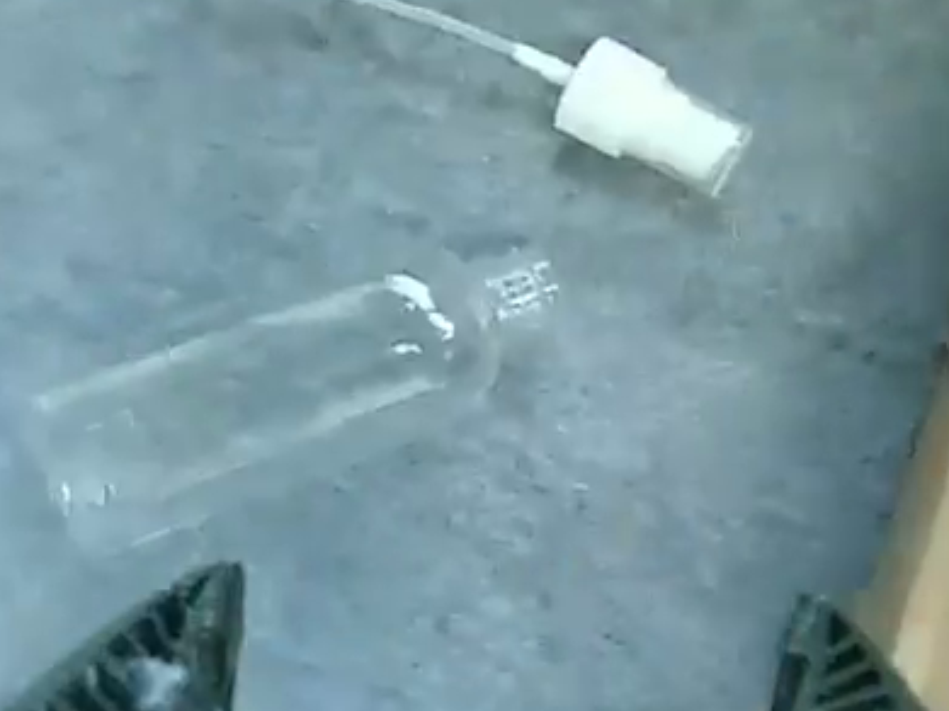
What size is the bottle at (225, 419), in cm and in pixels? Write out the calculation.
Real size ≈ 12.4 cm
Opposite edges: (47, 484), (551, 301)
Size in pixels = √((551 - 47)² + (484 - 301)²) = 536 px
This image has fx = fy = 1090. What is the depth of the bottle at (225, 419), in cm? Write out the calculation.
Distance from the camera = focal length · real size / size in pixels = 1090 · 12.4 / 536 = 25.2 cm
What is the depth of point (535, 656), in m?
0.223
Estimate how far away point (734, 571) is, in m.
0.221
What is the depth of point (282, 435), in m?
0.249
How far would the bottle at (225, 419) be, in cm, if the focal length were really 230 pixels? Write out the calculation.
Distance from the camera = focal length · real size / size in pixels = 230 · 12.4 / 536 = 5.3 cm
